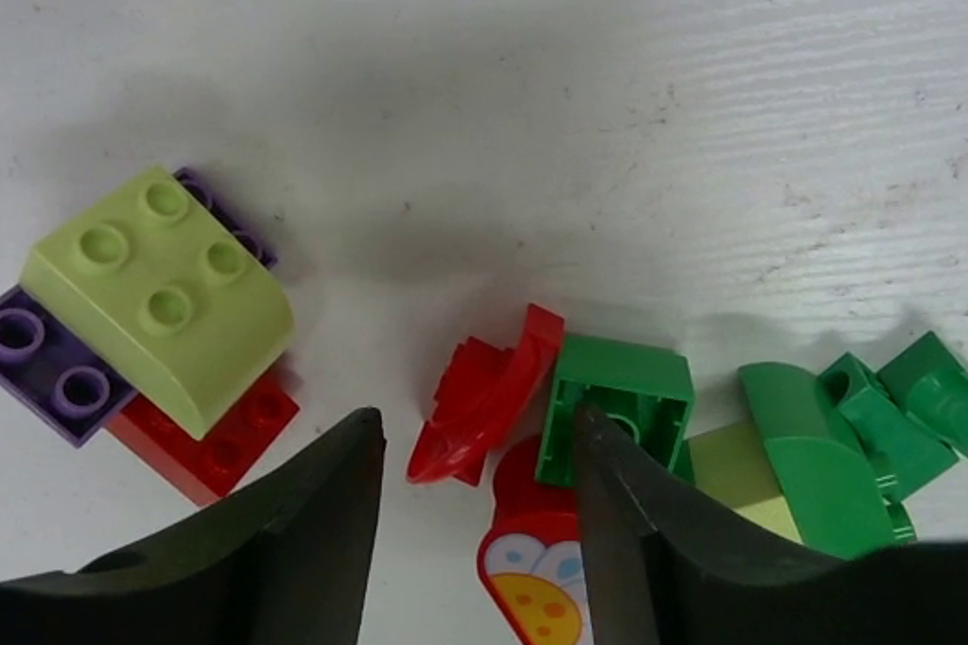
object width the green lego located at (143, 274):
5 centimetres
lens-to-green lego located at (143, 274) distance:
14 centimetres
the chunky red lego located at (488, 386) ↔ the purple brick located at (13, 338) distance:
10 centimetres
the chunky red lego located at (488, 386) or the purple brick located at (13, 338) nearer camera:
the purple brick
